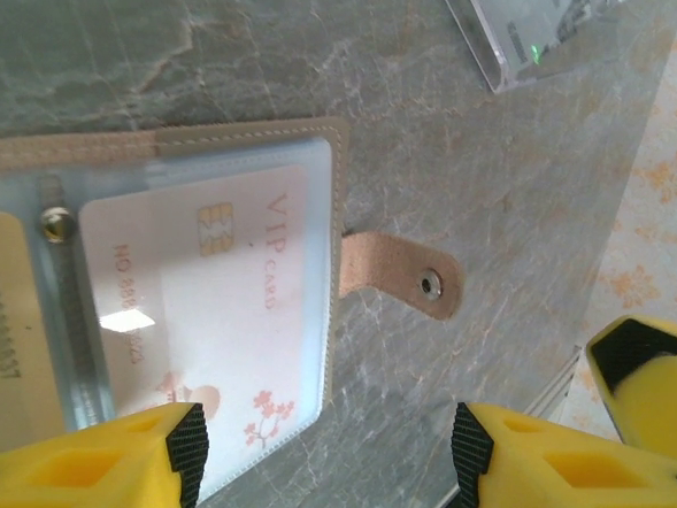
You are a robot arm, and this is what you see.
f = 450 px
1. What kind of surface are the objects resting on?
They are resting on a grey surface with a pale, marble-like veined pattern.
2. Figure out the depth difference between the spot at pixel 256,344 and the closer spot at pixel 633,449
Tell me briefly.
Depth difference is 0.05 metres.
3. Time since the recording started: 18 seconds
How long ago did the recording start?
18 seconds ago
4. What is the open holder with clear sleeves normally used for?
It is normally used for storing and carrying cards.
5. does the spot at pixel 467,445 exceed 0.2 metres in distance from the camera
Nope
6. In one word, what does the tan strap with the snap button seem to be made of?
Leather
